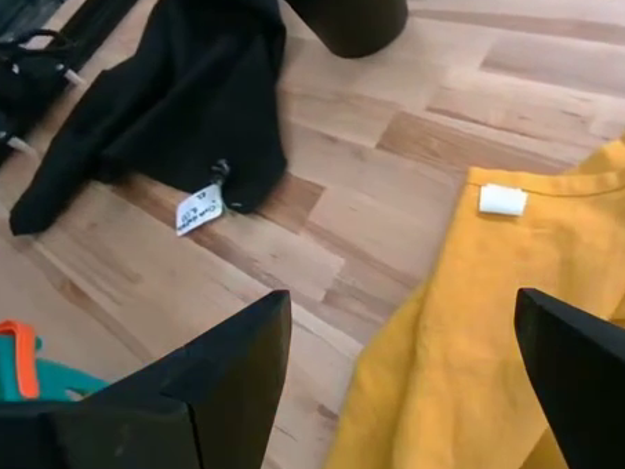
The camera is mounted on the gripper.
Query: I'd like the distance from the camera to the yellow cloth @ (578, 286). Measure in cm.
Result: Maybe 22.0 centimeters.
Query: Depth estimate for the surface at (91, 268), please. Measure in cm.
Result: The depth is 43.9 centimeters.
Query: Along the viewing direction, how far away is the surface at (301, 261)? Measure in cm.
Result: Its depth is about 33.5 centimeters.
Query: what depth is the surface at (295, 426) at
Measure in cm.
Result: 28.4 centimeters or so.
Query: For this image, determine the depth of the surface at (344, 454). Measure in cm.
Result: That's 25.2 centimeters.
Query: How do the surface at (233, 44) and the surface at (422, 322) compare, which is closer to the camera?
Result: It's the surface at (422, 322).
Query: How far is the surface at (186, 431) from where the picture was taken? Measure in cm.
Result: Maybe 6.0 centimeters.
